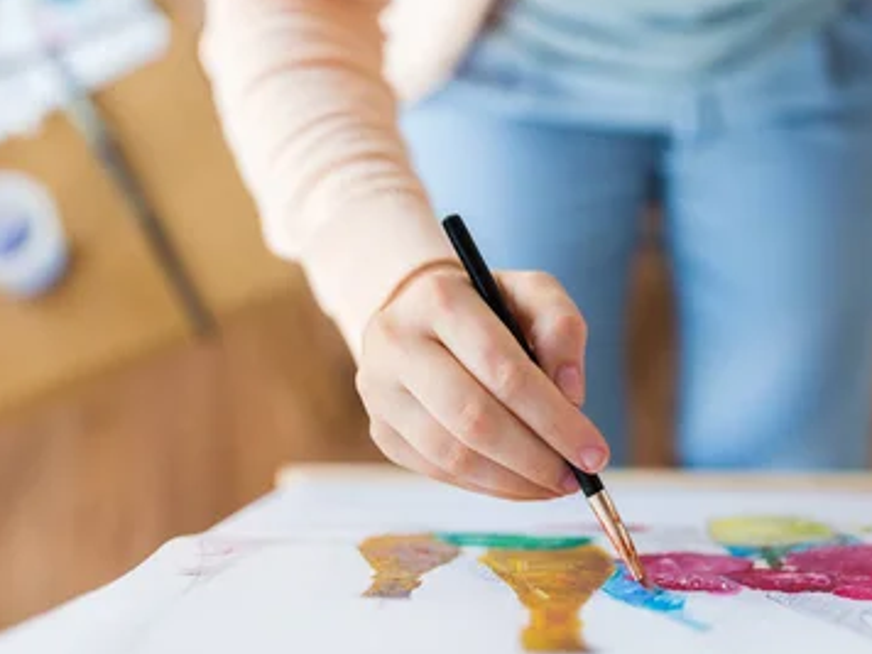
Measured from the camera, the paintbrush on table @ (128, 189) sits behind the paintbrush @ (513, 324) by 43.8 centimeters.
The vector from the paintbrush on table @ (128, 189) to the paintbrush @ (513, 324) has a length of 51.6 centimeters.
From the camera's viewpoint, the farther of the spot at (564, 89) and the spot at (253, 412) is the spot at (253, 412).
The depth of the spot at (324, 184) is 81.5 centimeters.
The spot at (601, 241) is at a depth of 110.9 centimeters.
